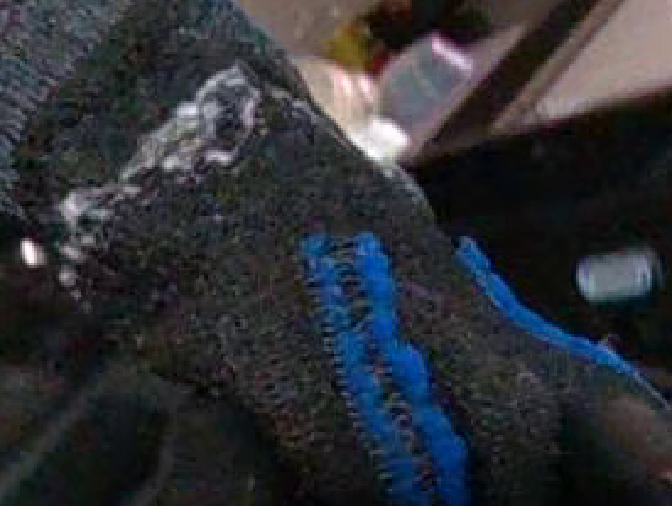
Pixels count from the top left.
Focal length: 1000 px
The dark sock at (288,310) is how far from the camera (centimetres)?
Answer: 8.4
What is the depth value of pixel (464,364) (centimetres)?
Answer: 8.1
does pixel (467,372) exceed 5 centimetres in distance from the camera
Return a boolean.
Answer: True
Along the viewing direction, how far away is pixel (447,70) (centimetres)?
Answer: 94.2
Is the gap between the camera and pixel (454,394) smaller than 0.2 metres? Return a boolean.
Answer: True
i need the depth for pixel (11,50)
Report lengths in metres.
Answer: 0.099
